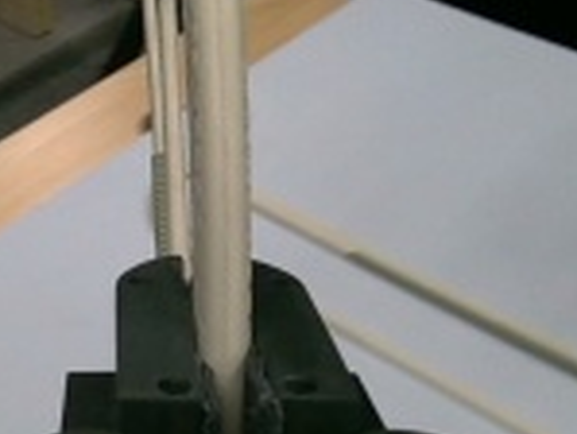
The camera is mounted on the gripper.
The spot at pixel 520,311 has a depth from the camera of 49 cm.
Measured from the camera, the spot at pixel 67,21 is 185 cm away.
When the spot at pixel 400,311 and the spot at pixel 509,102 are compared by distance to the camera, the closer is the spot at pixel 400,311.
